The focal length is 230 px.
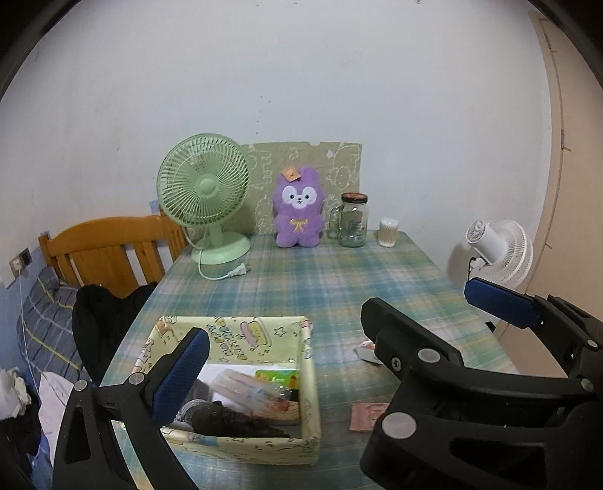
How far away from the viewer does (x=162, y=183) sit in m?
0.399

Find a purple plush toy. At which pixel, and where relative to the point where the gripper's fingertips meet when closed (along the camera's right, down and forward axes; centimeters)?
[298,209], offset (-1.4, -17.6, 46.7)

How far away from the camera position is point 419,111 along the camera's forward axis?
54.9 cm

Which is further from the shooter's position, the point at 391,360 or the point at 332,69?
the point at 332,69

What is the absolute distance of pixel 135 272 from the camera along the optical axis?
29.44 inches

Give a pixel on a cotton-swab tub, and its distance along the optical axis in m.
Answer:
[388, 232], 0.621 m

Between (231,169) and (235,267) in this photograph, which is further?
(235,267)

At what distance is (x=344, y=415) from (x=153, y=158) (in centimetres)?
80.7

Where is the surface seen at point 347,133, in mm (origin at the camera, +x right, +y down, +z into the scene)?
(126, -378, 589)

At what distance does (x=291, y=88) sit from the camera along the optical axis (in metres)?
0.510

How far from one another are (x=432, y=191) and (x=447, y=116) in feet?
0.929

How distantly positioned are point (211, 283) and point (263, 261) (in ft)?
0.476

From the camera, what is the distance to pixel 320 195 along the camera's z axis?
24.58 inches

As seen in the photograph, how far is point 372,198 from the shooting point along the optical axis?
2.281 ft

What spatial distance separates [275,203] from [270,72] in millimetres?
395

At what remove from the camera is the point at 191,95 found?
48.5 cm

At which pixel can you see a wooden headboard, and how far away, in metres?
[109,245], 0.662 metres

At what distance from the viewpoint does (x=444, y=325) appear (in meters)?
0.366

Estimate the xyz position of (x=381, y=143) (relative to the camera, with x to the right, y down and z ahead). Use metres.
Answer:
(0.236, -0.363, 0.607)

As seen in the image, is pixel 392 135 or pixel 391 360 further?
pixel 392 135

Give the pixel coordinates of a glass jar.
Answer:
(353, 221)

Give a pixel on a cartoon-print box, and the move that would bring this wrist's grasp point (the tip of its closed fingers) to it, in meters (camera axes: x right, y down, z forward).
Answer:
(241, 332), offset (-0.076, 0.050, 0.140)

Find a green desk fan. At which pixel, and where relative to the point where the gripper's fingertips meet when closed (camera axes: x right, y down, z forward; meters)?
[205, 189], offset (-0.203, -0.190, 0.304)
